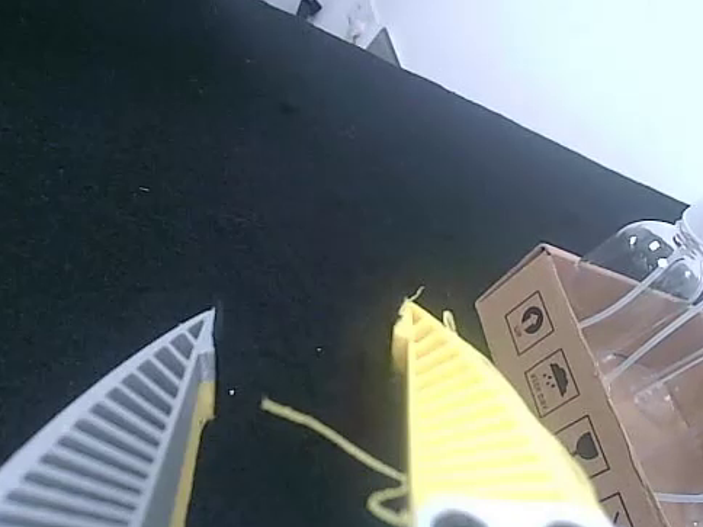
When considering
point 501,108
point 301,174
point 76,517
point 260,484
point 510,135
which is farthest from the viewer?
point 501,108

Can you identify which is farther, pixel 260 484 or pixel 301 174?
pixel 301 174

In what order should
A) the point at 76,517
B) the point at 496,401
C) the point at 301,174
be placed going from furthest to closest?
the point at 301,174 → the point at 496,401 → the point at 76,517

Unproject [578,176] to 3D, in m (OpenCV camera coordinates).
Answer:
(0.182, -0.071, 0.545)

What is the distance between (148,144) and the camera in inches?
10.97

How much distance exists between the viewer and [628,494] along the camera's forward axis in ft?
0.833

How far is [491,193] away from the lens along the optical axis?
1.442 feet

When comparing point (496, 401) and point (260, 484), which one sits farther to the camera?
point (260, 484)

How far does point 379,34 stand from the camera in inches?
58.21

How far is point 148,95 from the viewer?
29.8 cm

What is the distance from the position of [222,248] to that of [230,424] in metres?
0.076

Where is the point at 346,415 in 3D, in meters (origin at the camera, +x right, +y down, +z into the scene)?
(-0.002, 0.058, 0.256)

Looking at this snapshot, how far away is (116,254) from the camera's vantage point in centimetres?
23.6

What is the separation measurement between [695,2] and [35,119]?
0.847 metres

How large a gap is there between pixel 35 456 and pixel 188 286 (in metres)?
0.164

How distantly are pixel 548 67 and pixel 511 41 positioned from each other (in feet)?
0.357

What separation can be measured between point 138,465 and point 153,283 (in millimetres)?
157

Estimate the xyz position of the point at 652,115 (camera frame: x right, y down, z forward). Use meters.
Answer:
(0.380, -0.189, 0.863)

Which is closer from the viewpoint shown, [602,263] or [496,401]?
[496,401]

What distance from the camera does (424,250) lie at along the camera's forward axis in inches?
13.98

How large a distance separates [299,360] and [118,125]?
12.7 cm

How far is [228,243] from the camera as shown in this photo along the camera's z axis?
27.3 cm

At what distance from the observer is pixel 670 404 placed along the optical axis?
1.323 feet
